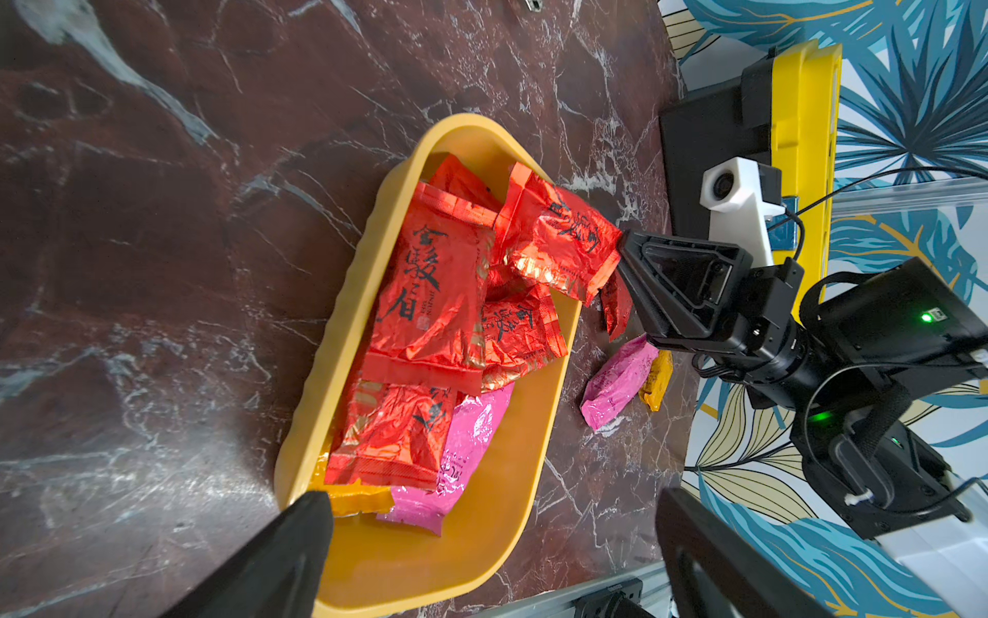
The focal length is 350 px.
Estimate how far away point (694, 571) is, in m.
0.080
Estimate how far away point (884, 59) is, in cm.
48.7
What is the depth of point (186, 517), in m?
0.164
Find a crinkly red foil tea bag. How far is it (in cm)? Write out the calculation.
Position in the image: (559, 243)
Opposite edges: (537, 281), (574, 195)
Apparent span = √((574 - 537)² + (281 - 195)²) = 94 px
Actual span ≈ 5.7 cm
Depth = focal length · actual span / apparent span = 350 · 5.7 / 94 = 21.2 cm
